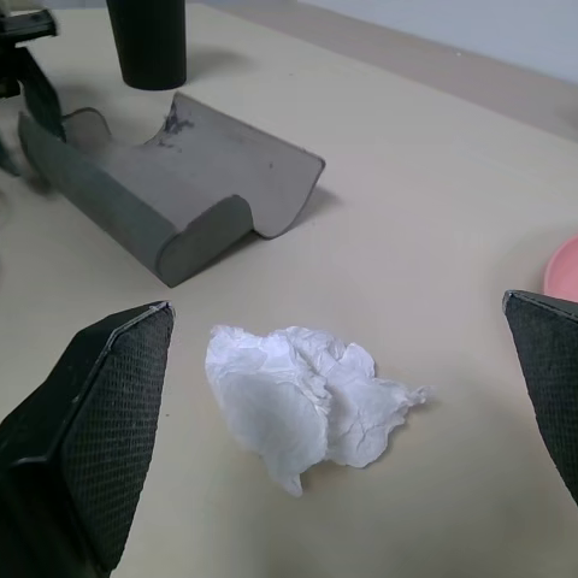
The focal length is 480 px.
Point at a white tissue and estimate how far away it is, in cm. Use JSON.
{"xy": [301, 396], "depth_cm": 15.5}
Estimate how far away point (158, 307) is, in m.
0.092
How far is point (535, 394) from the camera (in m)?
0.089
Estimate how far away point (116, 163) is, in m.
0.323
